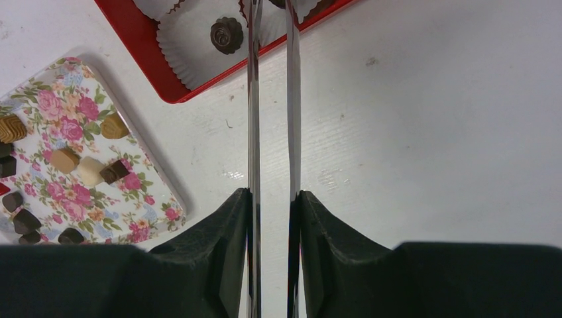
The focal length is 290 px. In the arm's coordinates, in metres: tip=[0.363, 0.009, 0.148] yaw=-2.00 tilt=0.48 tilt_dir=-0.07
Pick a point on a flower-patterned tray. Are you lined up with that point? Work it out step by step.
Flower-patterned tray: pixel (122, 212)
Where the gripper would land: (301, 117)
Gap right in the image: about -0.224 m
Gap up in the image: about -0.135 m
Image right, in the arm's axes = (cos(yaw), sin(yaw)) = (cos(-2.00), sin(-2.00)) = (-0.416, -0.909)
Image up, in the arm's axes = (-sin(yaw), cos(yaw)) = (0.909, -0.416)
Move = gap right * image right + gap up * image up = -0.224 * (-0.416, -0.909) + (-0.135) * (0.909, -0.416) = (-0.030, 0.260) m
New position = tip + move = (0.363, 0.009) + (-0.030, 0.260) = (0.333, 0.269) m
Length of the move = sqrt((-0.030)^2 + 0.260^2) = 0.262 m
Lined up (within 0.02 m)? 0.262 >= 0.02, so no
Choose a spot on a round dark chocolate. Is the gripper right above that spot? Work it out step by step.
Round dark chocolate: pixel (71, 236)
Where the gripper would land: (301, 117)
Gap right in the image: about -0.303 m
Gap up in the image: about -0.178 m
Image right, in the arm's axes = (cos(yaw), sin(yaw)) = (cos(-2.00), sin(-2.00)) = (-0.416, -0.909)
Image up, in the arm's axes = (-sin(yaw), cos(yaw)) = (0.909, -0.416)
Move = gap right * image right + gap up * image up = -0.303 * (-0.416, -0.909) + (-0.178) * (0.909, -0.416) = (-0.036, 0.349) m
New position = tip + move = (0.363, 0.009) + (-0.036, 0.349) = (0.327, 0.358) m
Length of the move = sqrt((-0.036)^2 + 0.349^2) = 0.351 m
Lined up (within 0.02 m)? 0.351 >= 0.02, so no
